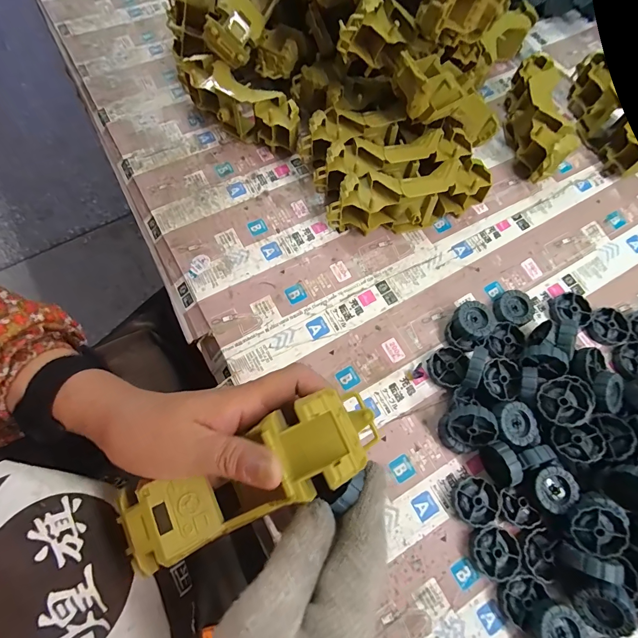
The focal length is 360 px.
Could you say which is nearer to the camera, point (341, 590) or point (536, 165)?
point (341, 590)

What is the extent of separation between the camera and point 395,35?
35.2 cm

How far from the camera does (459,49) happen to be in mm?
397

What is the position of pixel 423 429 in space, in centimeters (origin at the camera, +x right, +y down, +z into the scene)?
(10.0, 10.6, 34.2)

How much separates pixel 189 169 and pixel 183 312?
188 mm

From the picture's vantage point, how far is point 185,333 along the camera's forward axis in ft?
1.229

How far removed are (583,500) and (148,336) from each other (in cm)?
47.6

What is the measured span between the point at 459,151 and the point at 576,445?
313mm

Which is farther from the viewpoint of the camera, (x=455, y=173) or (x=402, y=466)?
(x=455, y=173)

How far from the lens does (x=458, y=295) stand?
386mm

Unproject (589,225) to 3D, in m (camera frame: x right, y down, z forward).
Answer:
(0.323, -0.112, 0.426)

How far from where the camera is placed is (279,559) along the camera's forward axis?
19.9 cm

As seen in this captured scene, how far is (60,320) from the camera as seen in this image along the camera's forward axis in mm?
276

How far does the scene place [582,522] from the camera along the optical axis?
0.293 metres

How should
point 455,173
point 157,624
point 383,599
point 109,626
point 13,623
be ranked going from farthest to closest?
point 455,173, point 383,599, point 157,624, point 109,626, point 13,623

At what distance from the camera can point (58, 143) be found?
1.406 metres

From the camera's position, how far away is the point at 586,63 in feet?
1.555

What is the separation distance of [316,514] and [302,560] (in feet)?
0.079

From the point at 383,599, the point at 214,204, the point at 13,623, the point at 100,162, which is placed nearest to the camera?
the point at 13,623

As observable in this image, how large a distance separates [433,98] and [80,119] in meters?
1.582

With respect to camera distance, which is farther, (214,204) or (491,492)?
(214,204)

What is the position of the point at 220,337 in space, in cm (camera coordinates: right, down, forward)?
(-10.0, 1.9, 36.1)

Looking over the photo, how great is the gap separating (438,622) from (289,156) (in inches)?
19.80
